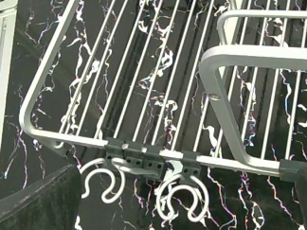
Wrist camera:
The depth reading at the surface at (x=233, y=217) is 15.0 inches.
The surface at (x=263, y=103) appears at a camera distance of 16.9 inches.
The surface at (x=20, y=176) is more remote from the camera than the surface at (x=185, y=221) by 3.8 inches.
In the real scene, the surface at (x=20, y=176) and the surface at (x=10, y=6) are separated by 13.3 inches, point to point.
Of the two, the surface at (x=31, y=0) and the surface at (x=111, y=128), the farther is the surface at (x=31, y=0).
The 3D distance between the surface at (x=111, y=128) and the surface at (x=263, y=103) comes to 7.6 inches.
